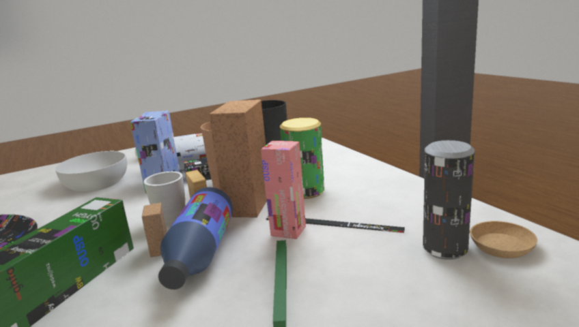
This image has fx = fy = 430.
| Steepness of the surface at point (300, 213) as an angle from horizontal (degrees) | 90 deg |
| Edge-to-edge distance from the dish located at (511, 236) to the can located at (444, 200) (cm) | 0.5 centimeters |
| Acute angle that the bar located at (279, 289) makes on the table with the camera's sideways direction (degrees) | 90 deg |
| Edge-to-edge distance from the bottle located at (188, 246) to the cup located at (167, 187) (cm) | 2.2 centimeters |
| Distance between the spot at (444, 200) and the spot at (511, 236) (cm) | 13.3 centimeters |
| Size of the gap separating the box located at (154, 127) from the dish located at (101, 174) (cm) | 6.2 centimeters |
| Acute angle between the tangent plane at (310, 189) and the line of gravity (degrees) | 0 deg |
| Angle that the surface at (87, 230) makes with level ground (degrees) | 90 deg |
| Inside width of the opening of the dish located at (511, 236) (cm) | 7.0 centimeters |
